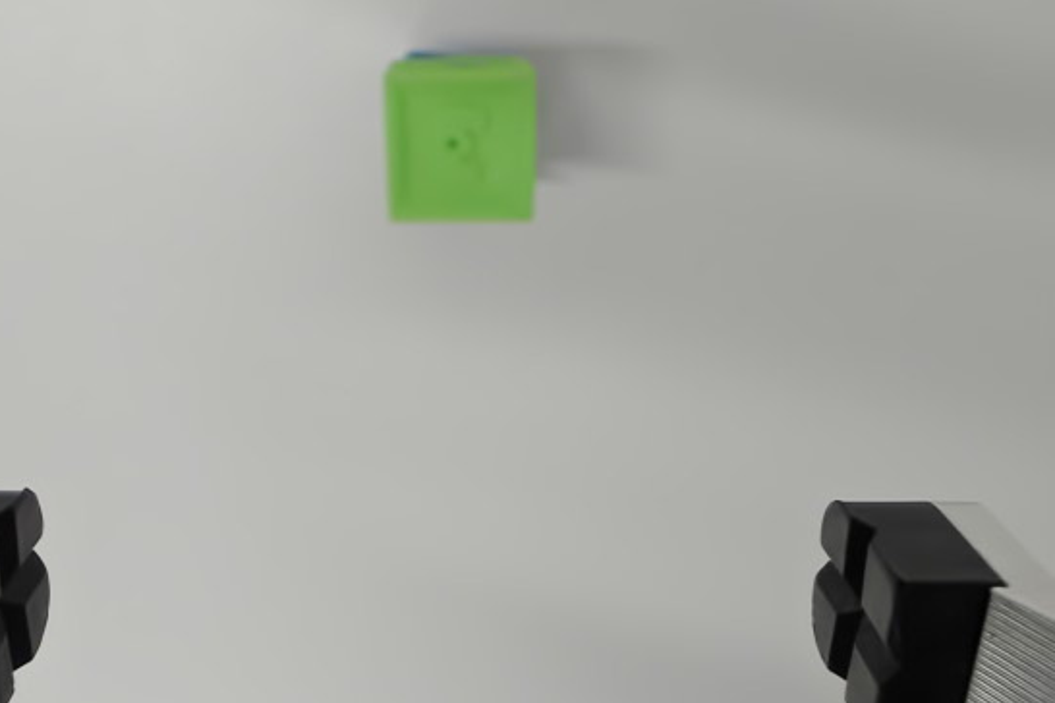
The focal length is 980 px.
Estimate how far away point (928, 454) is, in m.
0.501
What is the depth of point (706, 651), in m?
0.538
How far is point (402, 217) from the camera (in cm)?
36.6
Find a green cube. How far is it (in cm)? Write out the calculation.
Pixel: (460, 111)
Endpoints: (387, 139), (536, 139)
Size in the image = 536 - 387 = 149 px
Real size ~ 5.4 cm
Distance from the camera = focal length * real size / size in the image = 980 * 5.4 / 149 = 35.5 cm
